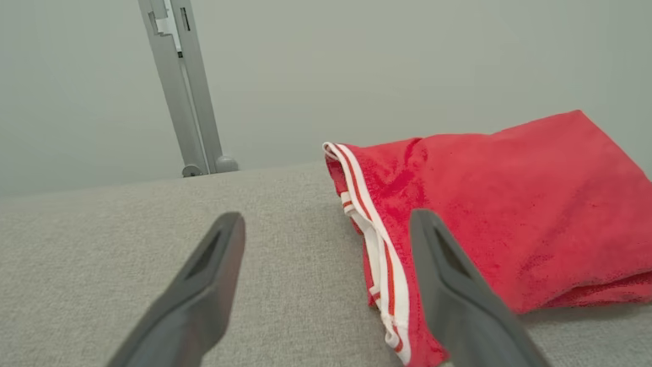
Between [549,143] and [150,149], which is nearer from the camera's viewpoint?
[549,143]

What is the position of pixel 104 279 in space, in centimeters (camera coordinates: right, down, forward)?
(-15.9, 6.9, 29.0)

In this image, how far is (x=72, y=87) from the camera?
67.9 cm

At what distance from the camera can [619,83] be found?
80.6 cm

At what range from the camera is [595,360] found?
22.5 cm

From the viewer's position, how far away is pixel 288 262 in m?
0.299

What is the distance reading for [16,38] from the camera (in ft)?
2.075

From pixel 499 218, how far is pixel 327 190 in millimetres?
175

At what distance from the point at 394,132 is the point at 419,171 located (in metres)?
0.522

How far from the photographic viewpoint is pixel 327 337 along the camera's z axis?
24.0 cm

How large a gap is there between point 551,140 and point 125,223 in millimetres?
351

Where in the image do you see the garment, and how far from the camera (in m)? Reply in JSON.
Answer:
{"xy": [531, 227], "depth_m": 0.246}

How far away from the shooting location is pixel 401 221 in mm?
272

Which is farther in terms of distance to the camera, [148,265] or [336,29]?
[336,29]

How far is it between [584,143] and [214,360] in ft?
0.935

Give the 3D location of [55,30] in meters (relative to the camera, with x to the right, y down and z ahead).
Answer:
(-0.428, -0.241, 0.636)

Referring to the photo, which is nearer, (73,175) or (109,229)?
(109,229)

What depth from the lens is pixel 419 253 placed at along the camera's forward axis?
97mm
